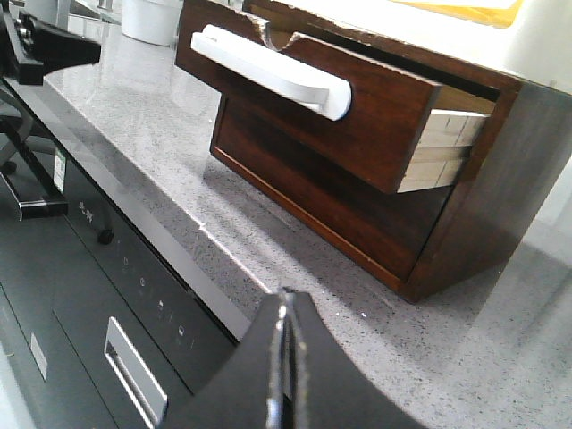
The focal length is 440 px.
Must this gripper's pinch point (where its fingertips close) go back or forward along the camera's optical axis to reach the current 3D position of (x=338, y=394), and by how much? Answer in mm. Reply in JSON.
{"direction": "back", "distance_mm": 48}

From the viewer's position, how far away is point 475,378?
1.115 ft

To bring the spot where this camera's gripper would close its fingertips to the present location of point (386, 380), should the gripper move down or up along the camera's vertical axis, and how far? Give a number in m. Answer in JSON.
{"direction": "down", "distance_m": 0.091}

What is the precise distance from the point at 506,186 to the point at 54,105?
2.061 feet

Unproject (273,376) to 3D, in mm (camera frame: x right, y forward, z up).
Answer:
(-3, 75, -29)

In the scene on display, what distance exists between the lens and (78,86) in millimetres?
705

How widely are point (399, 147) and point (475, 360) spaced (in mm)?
193

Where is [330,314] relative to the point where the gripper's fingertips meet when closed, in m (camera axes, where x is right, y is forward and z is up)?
(0.033, 0.240, -0.057)

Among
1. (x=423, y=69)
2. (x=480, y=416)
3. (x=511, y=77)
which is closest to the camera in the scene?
(x=480, y=416)

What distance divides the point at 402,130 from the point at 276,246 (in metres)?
0.185

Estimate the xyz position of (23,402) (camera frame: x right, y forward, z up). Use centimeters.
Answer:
(-63.1, 104.5, -46.8)

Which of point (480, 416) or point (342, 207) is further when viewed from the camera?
point (342, 207)

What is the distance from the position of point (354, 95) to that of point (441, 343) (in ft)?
0.708

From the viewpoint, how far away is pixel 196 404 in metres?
0.067

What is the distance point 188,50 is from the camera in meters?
0.473

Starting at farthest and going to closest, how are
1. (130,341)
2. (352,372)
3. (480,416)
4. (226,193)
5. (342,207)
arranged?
(130,341) → (226,193) → (342,207) → (480,416) → (352,372)

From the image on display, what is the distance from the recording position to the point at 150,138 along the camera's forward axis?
1.925 feet

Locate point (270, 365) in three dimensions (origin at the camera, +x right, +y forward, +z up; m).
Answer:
(-0.003, 0.079, -0.029)

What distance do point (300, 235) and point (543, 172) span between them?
272 millimetres

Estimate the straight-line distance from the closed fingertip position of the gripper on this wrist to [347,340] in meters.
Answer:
0.233

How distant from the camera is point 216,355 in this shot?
17.55 inches

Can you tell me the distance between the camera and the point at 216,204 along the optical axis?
0.475 meters

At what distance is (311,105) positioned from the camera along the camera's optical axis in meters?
0.335

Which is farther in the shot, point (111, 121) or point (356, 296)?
point (111, 121)

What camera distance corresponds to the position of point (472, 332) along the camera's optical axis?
395 millimetres

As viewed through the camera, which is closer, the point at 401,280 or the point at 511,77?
the point at 511,77

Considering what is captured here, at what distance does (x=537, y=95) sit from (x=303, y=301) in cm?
33.8
